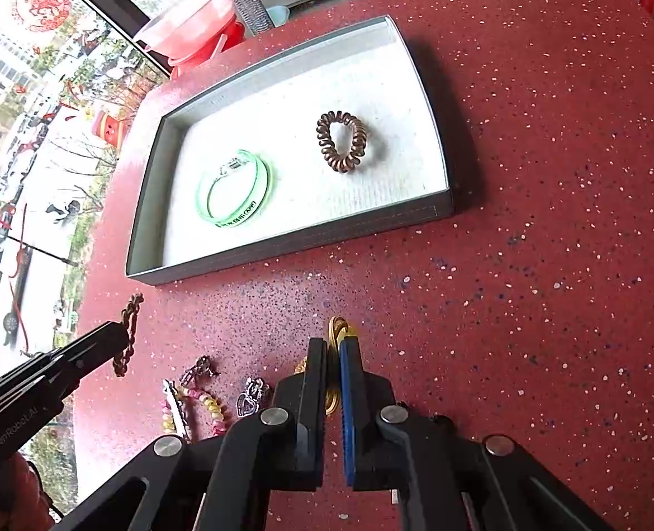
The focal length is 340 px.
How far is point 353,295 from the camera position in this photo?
0.230m

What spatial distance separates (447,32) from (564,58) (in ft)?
0.395

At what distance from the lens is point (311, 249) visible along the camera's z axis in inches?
10.04

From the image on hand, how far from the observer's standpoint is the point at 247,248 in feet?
0.795

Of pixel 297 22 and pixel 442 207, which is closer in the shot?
pixel 442 207

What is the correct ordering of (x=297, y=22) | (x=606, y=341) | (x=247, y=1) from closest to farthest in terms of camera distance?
(x=606, y=341) → (x=297, y=22) → (x=247, y=1)

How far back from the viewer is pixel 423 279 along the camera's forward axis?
0.214 meters

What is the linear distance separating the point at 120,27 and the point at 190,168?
45.31 inches

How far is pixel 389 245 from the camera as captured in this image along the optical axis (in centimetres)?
23.0

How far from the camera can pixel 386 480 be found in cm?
6.3

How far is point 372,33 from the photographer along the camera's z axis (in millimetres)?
280

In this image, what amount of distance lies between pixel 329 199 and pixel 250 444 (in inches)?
8.37

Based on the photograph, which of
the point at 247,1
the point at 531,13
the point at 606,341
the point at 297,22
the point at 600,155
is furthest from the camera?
the point at 247,1

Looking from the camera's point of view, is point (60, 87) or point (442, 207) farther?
point (60, 87)

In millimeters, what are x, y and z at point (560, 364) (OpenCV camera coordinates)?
(137, 59, 162)

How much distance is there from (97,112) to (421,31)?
1.070 metres

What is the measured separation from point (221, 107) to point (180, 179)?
9.8 centimetres

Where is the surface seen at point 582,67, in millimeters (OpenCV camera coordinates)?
(225, -174, 202)

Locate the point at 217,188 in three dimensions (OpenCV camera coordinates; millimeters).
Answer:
(-107, -74, 316)

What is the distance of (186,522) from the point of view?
0.052m

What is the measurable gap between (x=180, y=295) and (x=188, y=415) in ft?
0.357

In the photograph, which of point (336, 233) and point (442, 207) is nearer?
point (442, 207)

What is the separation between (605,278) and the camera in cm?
16.2
